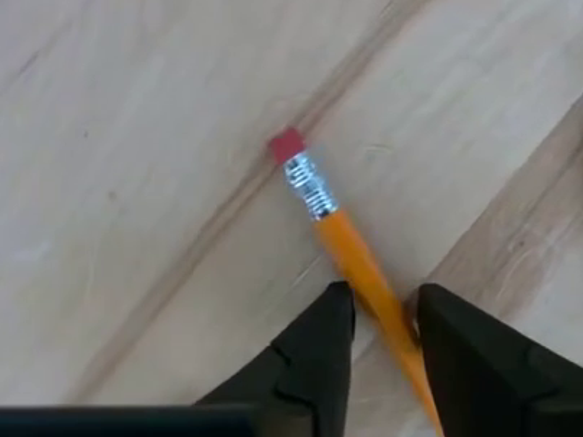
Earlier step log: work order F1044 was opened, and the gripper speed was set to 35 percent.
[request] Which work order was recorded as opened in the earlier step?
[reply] The work order recorded as opened was F1044.
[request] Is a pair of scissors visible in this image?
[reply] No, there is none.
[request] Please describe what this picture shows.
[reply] The picture shows an orange pencil with a reddish eraser and a silver metal band, lying on a pale wooden surface with black gripper fingers near it.
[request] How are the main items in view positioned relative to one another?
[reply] The pencil is on the wooden surface, between the two black gripper fingers.
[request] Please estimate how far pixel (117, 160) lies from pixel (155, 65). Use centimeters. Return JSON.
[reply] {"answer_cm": 1.8}
